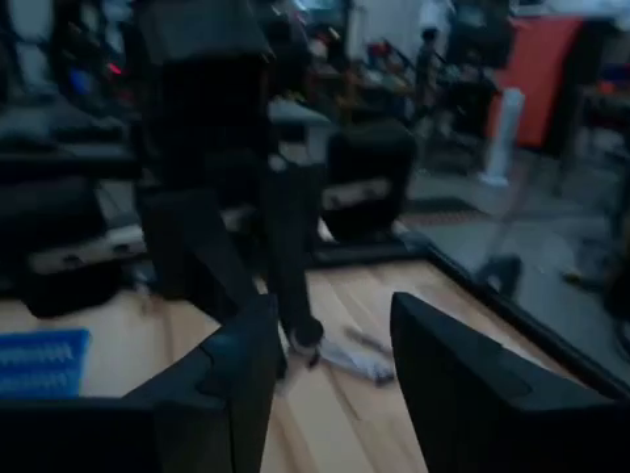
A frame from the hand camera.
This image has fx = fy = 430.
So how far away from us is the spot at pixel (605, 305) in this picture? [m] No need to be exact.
2.2

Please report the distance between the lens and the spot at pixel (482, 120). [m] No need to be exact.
4.3

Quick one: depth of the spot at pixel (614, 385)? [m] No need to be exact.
0.4

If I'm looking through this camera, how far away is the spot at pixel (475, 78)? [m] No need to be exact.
4.1

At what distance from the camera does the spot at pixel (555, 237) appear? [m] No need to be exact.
3.1

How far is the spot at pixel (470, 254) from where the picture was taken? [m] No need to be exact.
2.7

